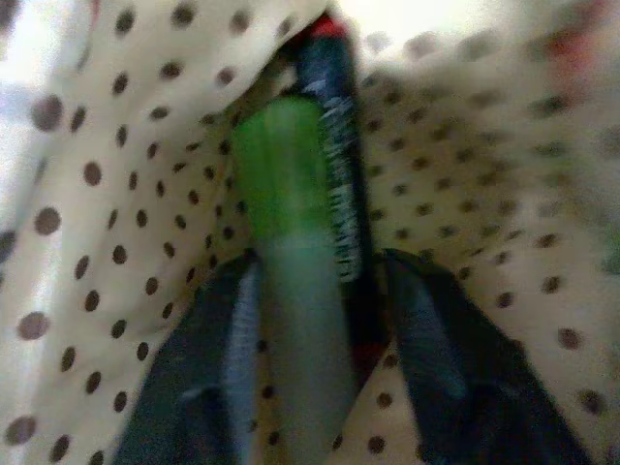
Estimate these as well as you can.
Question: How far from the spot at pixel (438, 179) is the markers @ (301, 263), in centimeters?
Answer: 5.2 centimeters.

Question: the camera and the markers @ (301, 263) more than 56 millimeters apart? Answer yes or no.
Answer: Yes.

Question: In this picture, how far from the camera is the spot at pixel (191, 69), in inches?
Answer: 3.3 inches.

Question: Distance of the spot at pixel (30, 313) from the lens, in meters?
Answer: 0.063 meters.

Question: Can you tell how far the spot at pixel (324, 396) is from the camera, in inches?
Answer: 3.9 inches.

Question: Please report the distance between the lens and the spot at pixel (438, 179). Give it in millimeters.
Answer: 119 millimeters.

